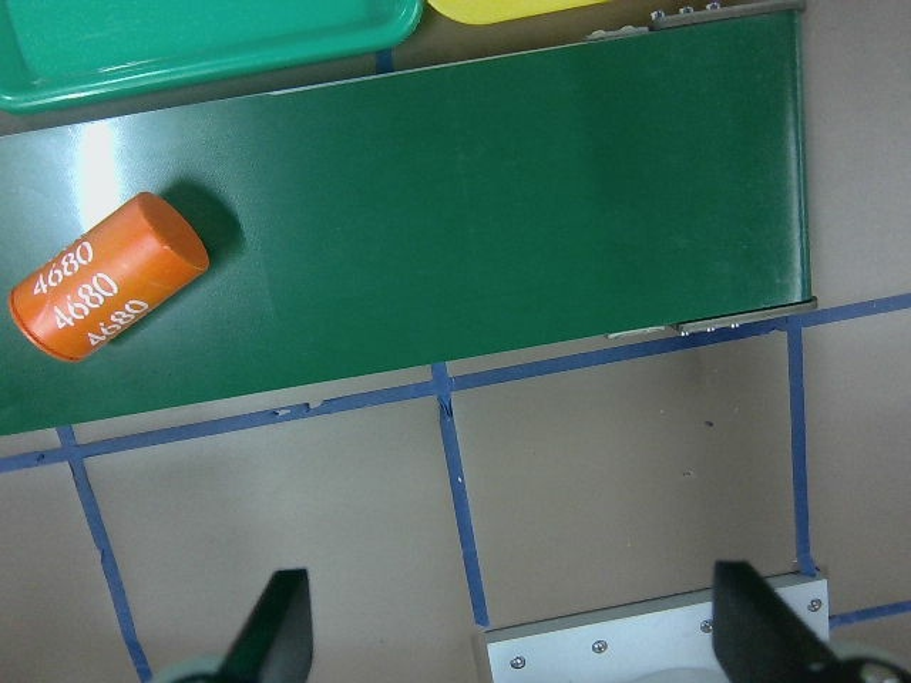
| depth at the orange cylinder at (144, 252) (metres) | 0.311 |
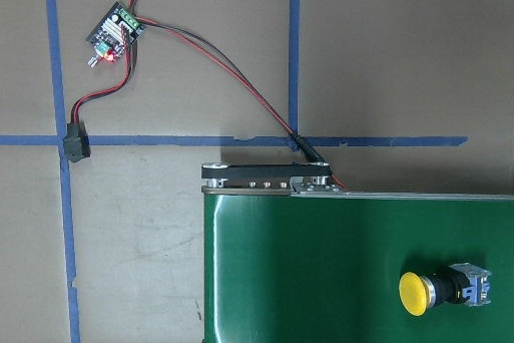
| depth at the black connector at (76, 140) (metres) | 0.465 |
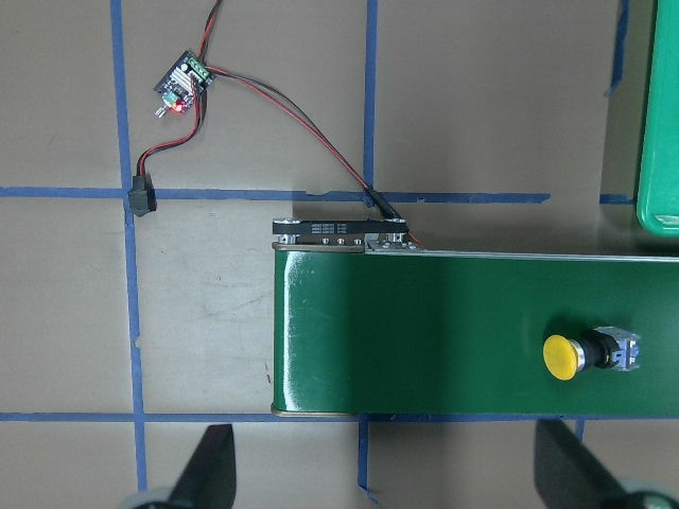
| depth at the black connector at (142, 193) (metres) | 0.472 |
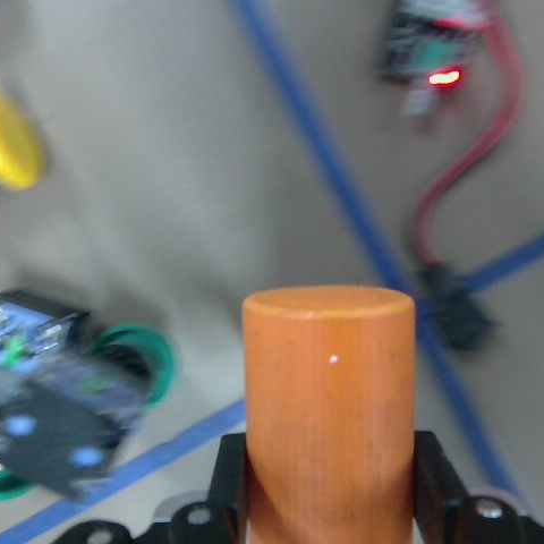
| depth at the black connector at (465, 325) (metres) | 0.241 |
